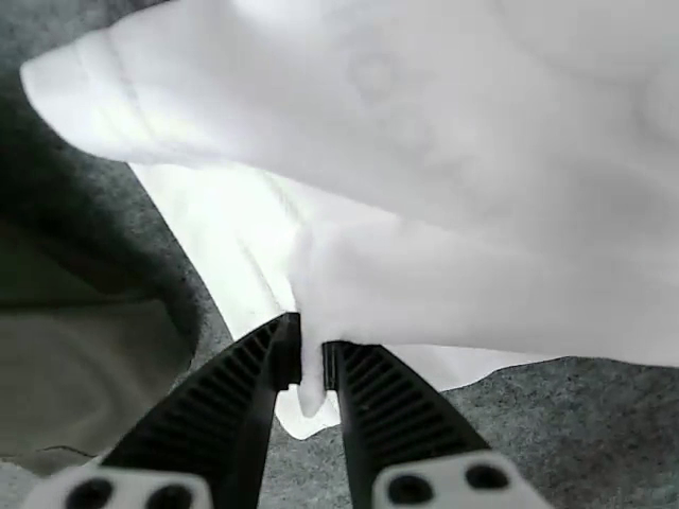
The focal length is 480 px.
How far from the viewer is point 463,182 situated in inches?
5.13

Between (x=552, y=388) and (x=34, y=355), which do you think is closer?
(x=34, y=355)

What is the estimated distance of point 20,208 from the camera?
14.0cm

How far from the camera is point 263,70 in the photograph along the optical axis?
0.379 ft

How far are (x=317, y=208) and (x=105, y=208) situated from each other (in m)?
0.063

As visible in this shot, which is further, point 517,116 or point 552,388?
point 552,388

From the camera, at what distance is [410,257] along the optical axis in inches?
5.47

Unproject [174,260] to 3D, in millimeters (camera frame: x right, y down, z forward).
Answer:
(-47, 3, 150)

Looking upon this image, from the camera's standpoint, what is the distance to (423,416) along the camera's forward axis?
0.302ft

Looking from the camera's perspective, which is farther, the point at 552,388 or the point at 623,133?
the point at 552,388

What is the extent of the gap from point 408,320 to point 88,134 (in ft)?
0.330

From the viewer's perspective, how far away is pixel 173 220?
13.5 cm

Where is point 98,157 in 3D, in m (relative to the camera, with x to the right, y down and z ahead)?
(-0.063, -0.026, 0.135)

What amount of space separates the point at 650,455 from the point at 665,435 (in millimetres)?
11

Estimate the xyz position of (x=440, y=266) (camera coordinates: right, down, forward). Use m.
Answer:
(0.033, 0.005, 0.140)

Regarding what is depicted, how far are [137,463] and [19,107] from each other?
101 millimetres

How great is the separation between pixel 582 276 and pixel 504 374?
0.046 meters

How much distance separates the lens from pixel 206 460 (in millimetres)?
81

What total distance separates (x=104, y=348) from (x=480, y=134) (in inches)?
4.44

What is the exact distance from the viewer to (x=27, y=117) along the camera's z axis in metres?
0.129

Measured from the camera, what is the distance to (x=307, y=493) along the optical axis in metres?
0.197
